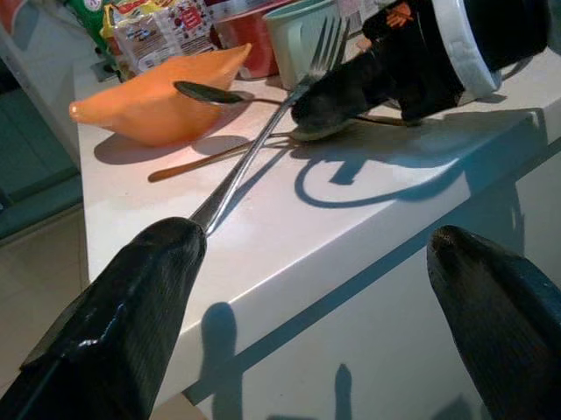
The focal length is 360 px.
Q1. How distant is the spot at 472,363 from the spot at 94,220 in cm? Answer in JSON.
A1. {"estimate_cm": 27.6}

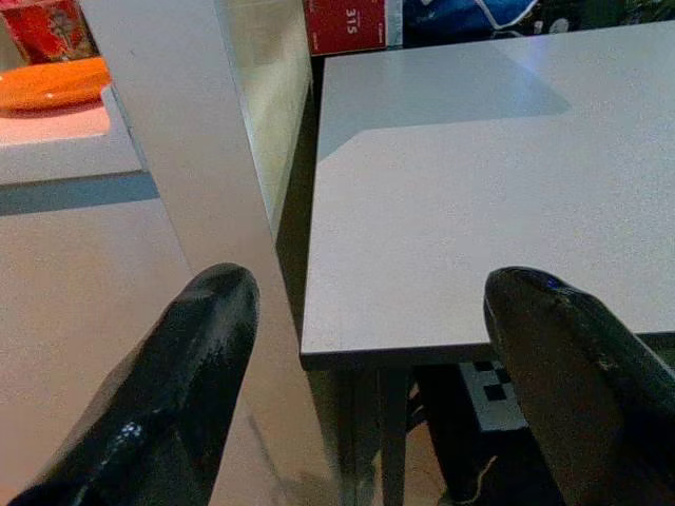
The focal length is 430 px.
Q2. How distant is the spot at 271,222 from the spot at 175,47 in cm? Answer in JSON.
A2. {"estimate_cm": 15.8}

